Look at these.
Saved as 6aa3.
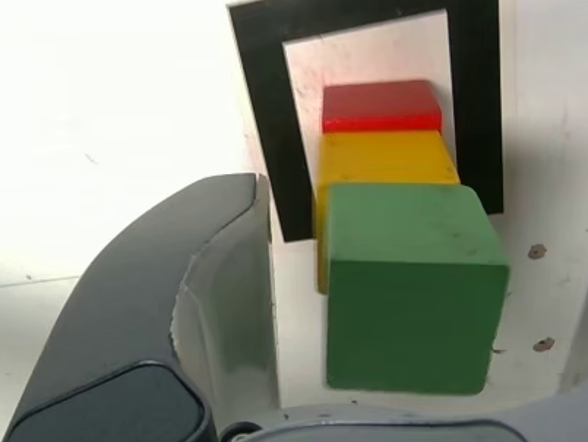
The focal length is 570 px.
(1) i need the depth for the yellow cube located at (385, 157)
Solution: 17.5 centimeters
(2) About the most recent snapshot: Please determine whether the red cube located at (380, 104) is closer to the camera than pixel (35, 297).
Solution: Yes
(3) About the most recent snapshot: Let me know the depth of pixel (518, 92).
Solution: 22.7 centimeters
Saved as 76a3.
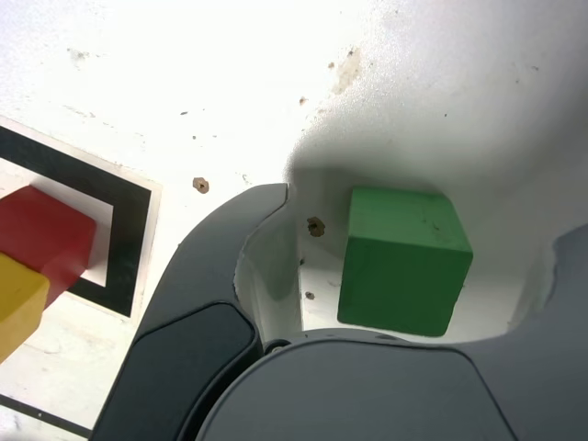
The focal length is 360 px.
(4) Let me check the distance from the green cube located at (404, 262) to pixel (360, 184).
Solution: 4.5 centimeters
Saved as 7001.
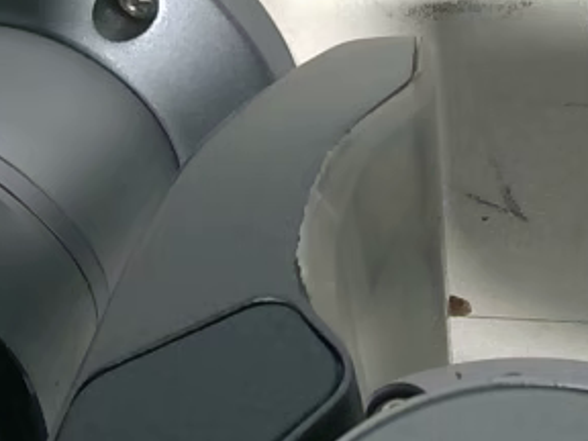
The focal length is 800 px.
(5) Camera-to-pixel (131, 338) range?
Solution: 7.8 centimeters
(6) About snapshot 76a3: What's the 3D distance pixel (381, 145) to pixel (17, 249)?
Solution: 16.2 centimeters
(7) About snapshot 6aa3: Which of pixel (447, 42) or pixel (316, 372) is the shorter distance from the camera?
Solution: Pixel (447, 42)
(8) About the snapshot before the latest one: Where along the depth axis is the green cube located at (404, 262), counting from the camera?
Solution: 11.6 centimeters
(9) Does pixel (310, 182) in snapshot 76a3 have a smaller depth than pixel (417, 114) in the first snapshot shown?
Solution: Yes
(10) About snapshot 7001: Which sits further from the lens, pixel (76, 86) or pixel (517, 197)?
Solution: Pixel (517, 197)
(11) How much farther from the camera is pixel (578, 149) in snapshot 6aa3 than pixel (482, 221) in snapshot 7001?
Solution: 4.8 centimeters
